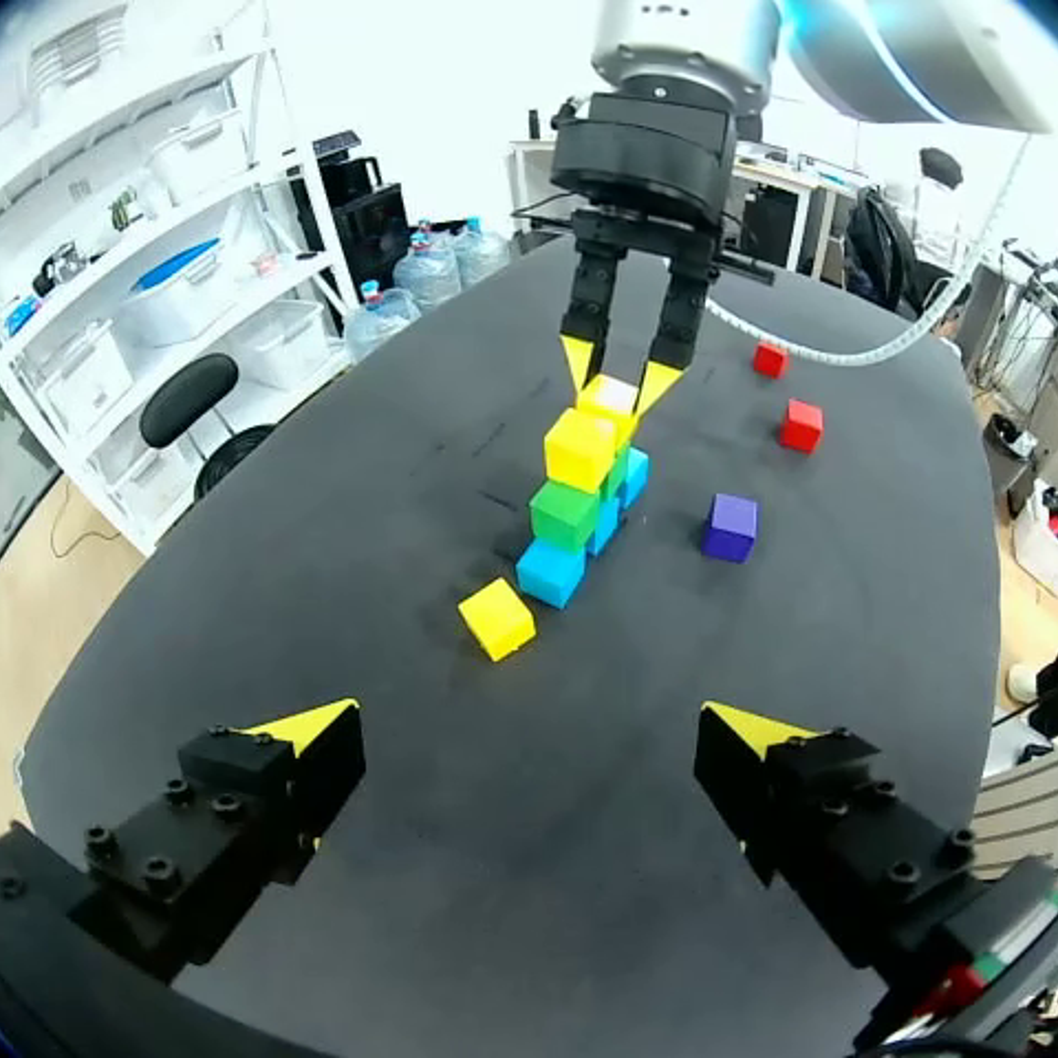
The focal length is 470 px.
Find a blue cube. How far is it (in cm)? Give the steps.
Location: (547, 571)
Edges: (522, 558), (579, 582)
Span in pixels = sqrt((579 - 522)^2 + (582 - 558)^2) = 62 px
Real span: about 3.6 cm
Depth = focal length * real span / span in pixels = 470 * 3.6 / 62 = 27.3 cm
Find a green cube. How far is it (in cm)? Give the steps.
Location: (563, 512)
Edges: (530, 505), (592, 527)
Span in pixels = sqrt((592 - 530)^2 + (527 - 505)^2) = 66 px
Real span: about 3.6 cm
Depth = focal length * real span / span in pixels = 470 * 3.6 / 66 = 25.6 cm
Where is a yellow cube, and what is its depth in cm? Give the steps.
Location: (499, 618)
Edges: (480, 591), (517, 646)
Span in pixels = sqrt((517 - 480)^2 + (646 - 591)^2) = 66 px
Real span: about 3.7 cm
Depth = focal length * real span / span in pixels = 470 * 3.7 / 66 = 26.3 cm
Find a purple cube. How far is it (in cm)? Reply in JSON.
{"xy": [730, 534], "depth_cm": 27.2}
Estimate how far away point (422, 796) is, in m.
0.221
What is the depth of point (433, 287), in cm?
161.9
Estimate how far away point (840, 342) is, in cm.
44.7
